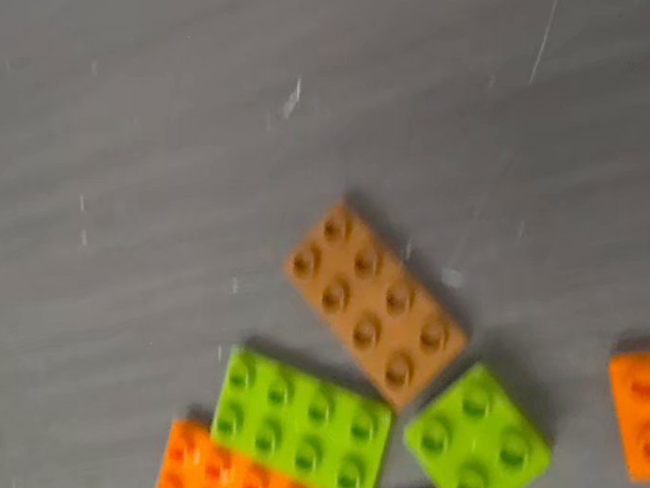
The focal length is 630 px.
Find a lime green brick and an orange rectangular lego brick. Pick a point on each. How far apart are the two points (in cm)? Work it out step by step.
Lime green brick: at (307, 427), depth ~ 22.4 cm
Orange rectangular lego brick: at (351, 278), depth ~ 22.3 cm
Gap in the image plane ~ 5.1 cm
Depth gap = 22.4 - 22.3 = 0.1 cm
Total distance = sqrt(gap in the image plane**2 + depth gap**2) = sqrt(5.1**2 + 0.1**2) = 5.1 cm
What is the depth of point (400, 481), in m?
0.22
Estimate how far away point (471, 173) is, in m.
0.22
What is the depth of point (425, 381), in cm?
20.9
